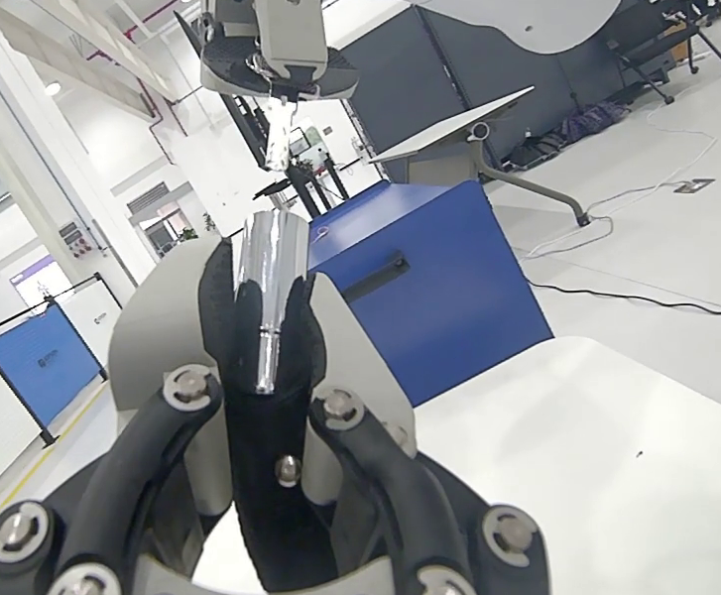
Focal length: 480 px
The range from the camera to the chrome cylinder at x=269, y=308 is 0.4 feet.
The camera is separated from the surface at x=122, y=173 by 22.2 feet.
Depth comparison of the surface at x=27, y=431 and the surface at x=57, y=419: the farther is the surface at x=57, y=419.
